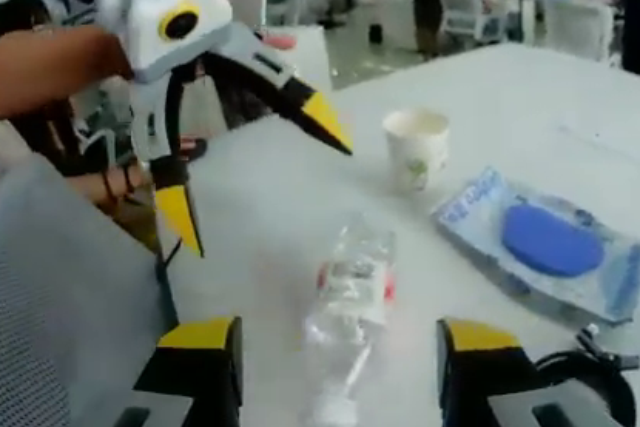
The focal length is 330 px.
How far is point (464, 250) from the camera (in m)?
0.277
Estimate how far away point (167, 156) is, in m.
0.194
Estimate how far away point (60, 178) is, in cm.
23.8
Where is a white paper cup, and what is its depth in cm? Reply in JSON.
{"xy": [409, 127], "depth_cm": 35.7}
